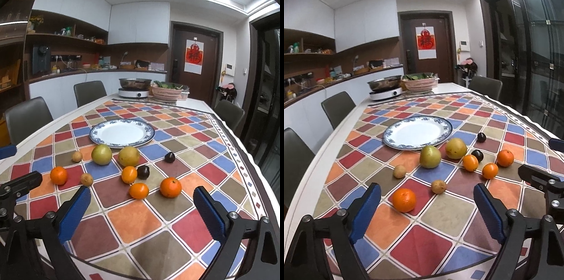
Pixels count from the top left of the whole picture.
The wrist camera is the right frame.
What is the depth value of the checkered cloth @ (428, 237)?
The camera is 164 mm from the checkered cloth @ (428, 237).
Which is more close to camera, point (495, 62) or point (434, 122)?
Point (434, 122) is in front.
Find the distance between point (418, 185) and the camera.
Roughly 257 mm from the viewpoint.
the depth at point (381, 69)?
About 1831 mm.
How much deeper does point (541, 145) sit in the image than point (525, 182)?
98 mm more distance.
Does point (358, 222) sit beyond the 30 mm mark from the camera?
Yes
